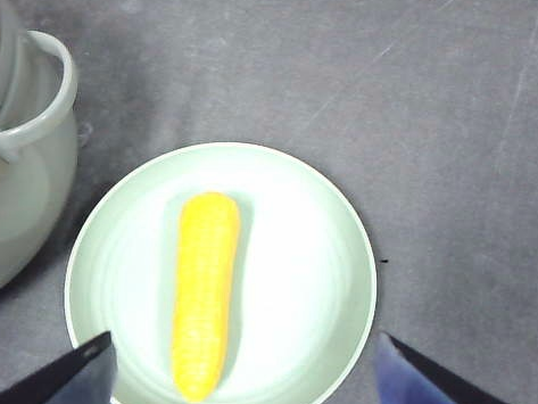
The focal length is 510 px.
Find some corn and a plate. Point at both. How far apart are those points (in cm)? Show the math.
Corn: at (204, 293), depth ≈ 31.3 cm
Plate: at (340, 260), depth ≈ 34.8 cm
Difference across the image ≈ 9.2 cm
Depth difference = 34.8 - 31.3 = 3.5 cm
Total distance = √(difference across the image² + depth difference²) = √(9.2² + 3.5²) = 9.8 cm
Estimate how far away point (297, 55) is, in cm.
42.4
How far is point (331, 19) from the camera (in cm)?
43.6
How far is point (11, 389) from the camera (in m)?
0.096
